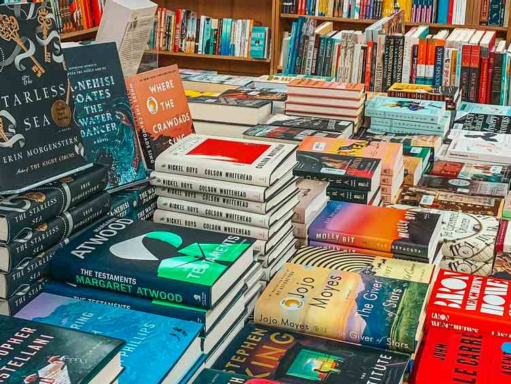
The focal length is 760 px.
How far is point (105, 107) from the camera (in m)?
1.711
